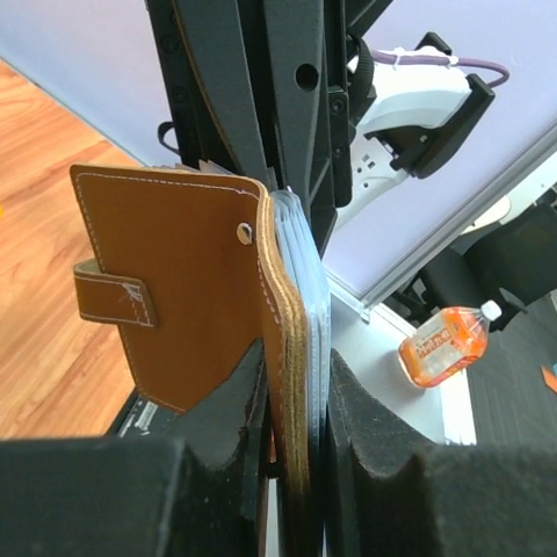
(1) Longest side of the orange bottle — how long (cm)? Number only.
Solution: 20.3
(2) Check whether the orange bottle measures more than 4 cm from side to side.
Solution: Yes
